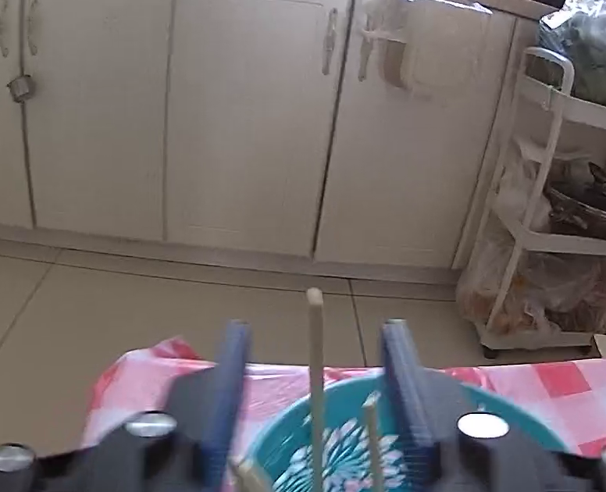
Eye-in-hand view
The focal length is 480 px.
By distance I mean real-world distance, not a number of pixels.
1. how far apart point x=511, y=195 and point x=299, y=326
546 millimeters
2. Is a white rolling cart visible?
Yes
